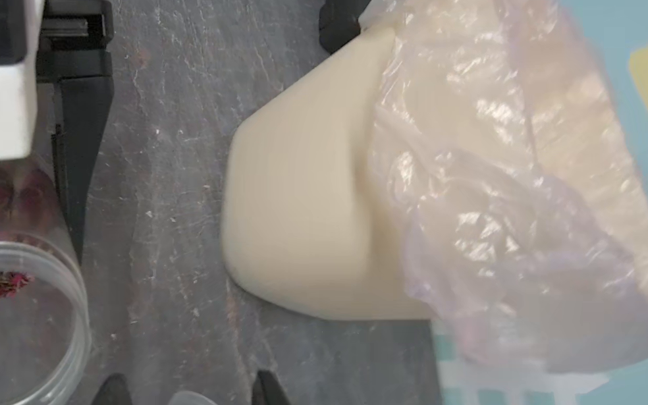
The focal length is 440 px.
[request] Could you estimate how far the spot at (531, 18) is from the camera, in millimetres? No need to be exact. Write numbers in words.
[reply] Three hundred eighty-one millimetres
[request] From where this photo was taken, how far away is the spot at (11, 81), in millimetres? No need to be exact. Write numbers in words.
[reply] Seventy-three millimetres
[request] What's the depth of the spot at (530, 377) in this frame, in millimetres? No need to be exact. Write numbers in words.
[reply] Six hundred forty-four millimetres
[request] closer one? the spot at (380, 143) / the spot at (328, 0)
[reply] The spot at (380, 143)
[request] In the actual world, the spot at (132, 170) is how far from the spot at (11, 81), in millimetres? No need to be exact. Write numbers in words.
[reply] Three hundred eight millimetres
